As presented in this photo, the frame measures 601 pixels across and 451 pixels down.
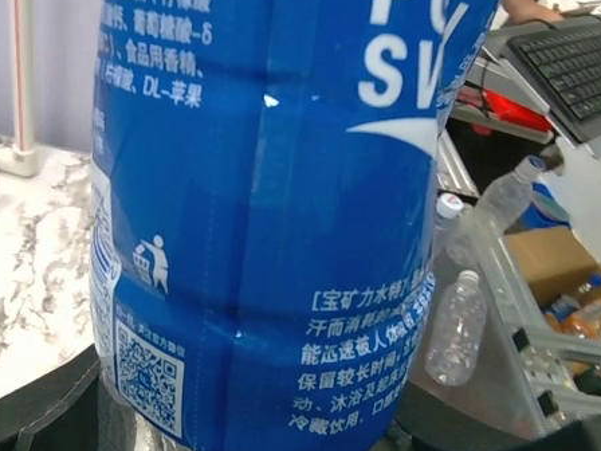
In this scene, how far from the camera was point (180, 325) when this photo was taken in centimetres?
6.5

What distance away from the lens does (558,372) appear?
84.1 cm

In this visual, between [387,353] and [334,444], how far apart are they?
0.015 meters

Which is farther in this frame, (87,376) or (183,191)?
(87,376)

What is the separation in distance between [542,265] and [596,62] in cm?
75.8

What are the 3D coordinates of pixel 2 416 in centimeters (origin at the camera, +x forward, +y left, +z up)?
(7.6, 4.6, -3.0)

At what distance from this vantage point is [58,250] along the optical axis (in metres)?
0.659

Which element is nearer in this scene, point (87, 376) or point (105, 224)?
point (105, 224)

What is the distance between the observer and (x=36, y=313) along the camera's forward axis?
0.584m

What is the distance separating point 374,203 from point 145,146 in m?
0.027

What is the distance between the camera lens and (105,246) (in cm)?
6.9

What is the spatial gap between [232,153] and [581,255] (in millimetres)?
1602

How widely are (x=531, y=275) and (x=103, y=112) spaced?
4.563ft

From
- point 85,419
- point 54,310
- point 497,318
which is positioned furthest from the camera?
point 497,318

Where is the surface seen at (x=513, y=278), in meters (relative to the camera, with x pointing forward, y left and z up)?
(0.963, -0.377, -0.096)

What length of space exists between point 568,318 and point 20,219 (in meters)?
1.327

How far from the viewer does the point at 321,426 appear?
0.228 ft

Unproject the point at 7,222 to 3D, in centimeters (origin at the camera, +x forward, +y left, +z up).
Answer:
(66.1, 38.5, 0.5)

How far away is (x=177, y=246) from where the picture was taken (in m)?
0.062

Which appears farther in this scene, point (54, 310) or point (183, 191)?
point (54, 310)

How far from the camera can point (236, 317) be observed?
0.208ft

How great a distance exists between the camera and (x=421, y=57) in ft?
0.197

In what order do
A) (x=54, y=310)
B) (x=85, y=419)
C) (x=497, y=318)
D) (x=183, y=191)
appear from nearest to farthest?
1. (x=183, y=191)
2. (x=85, y=419)
3. (x=54, y=310)
4. (x=497, y=318)
